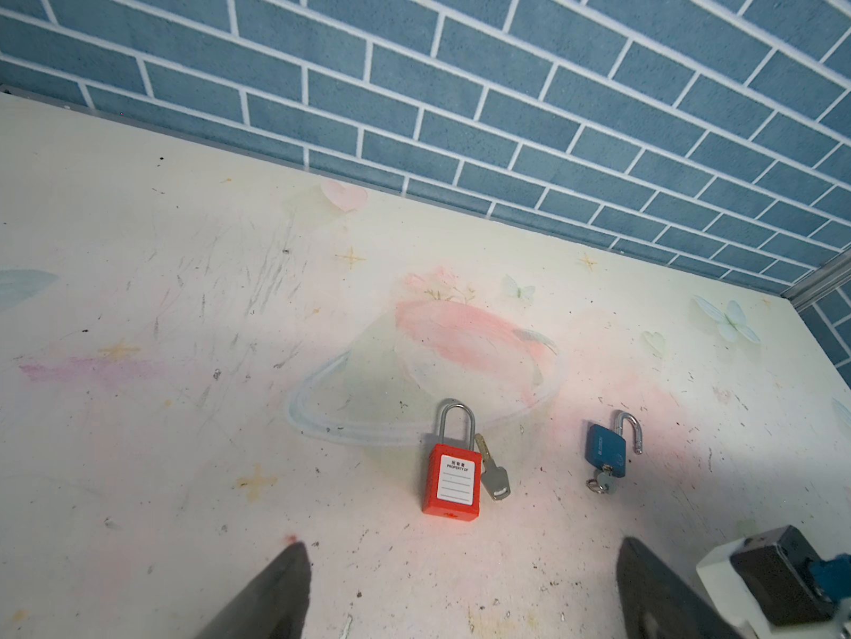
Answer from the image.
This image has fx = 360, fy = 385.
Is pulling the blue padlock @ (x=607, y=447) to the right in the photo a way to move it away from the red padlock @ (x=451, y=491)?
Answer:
yes
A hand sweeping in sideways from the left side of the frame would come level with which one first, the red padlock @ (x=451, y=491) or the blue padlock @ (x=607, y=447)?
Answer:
the red padlock
